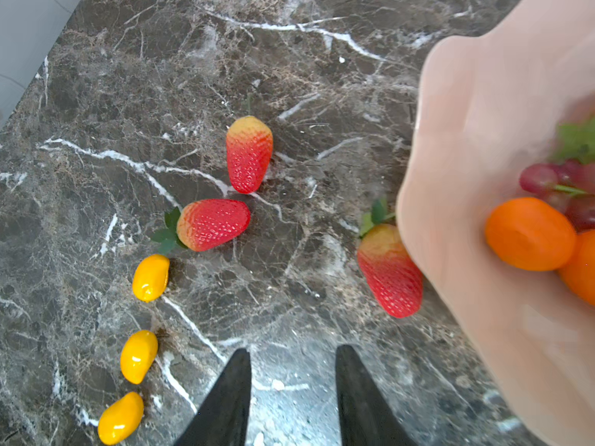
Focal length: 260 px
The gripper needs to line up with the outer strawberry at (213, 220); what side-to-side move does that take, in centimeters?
Left 6.2 centimeters

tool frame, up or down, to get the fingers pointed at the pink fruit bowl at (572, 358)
Down

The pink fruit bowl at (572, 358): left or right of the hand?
Right

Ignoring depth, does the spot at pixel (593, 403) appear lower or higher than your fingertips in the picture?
Lower

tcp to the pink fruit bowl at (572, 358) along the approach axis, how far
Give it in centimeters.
Roughly 3.0 centimeters

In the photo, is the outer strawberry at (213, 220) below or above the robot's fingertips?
Above

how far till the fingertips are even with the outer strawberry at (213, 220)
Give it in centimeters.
Roughly 12.1 centimeters

